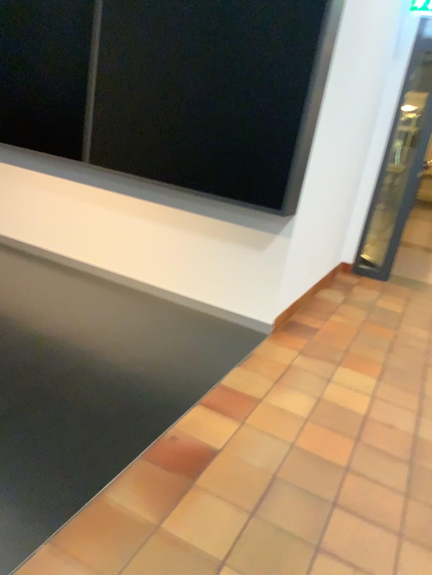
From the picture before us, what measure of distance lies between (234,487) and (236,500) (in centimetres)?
7

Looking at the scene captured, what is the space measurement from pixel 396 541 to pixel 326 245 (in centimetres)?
300

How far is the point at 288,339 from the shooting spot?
3.42 meters

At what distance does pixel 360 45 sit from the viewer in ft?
11.7

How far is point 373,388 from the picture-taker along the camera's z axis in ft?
9.53

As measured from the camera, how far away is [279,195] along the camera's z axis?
9.22ft

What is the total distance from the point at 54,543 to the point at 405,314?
3.60 metres

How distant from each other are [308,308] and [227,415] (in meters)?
1.99

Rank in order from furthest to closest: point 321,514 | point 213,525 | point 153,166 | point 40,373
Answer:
point 153,166, point 40,373, point 321,514, point 213,525

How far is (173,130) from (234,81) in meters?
0.49

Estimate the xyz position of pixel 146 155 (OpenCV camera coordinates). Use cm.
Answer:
(-45, -83, 315)

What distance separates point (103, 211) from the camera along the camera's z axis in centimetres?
369

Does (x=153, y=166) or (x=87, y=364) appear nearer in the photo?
(x=87, y=364)

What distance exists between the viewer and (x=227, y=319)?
3430 mm

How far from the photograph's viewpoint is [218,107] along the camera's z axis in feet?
9.42

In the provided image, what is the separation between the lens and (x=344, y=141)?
13.4 feet

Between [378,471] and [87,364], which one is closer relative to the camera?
[378,471]

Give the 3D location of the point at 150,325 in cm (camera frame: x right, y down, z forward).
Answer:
(-44, 30, 325)

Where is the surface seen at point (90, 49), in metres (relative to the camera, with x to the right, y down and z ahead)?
(-0.83, -1.55, 3.19)

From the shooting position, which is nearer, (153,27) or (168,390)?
(168,390)

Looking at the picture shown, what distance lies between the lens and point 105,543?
5.04 ft

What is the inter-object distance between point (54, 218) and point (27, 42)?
4.24ft

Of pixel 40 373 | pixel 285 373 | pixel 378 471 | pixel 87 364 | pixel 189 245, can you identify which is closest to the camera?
pixel 378 471
